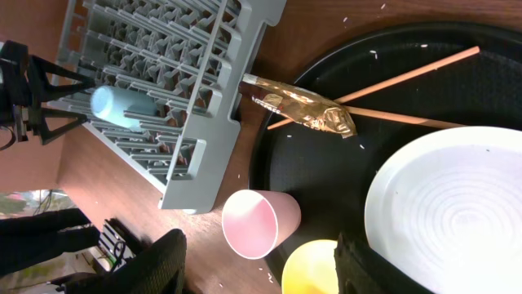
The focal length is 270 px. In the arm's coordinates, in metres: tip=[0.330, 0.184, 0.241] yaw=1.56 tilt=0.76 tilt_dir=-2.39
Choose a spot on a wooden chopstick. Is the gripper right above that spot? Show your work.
Wooden chopstick: at (474, 50)
Spot straight below the gripper: (375, 195)
Gap right in the picture: about 0.092 m
Gap up in the picture: about 0.142 m
Picture right, in the arm's axes = (cos(yaw), sin(yaw)) = (cos(1.56), sin(1.56)) = (0.011, 1.000)
Picture up, in the arm's axes = (-sin(yaw), cos(yaw)) = (-1.000, 0.011)
Move = gap right * picture right + gap up * picture up = 0.092 * (0.011, 1.000) + 0.142 * (-1.000, 0.011) = (-0.141, 0.094) m
Goal = tip + move = (0.330, 0.184) + (-0.141, 0.094) = (0.189, 0.278) m
Length of the move = sqrt((-0.141)^2 + 0.094^2) = 0.169 m
Lined up (within 0.02 m)? 0.169 >= 0.02, so no
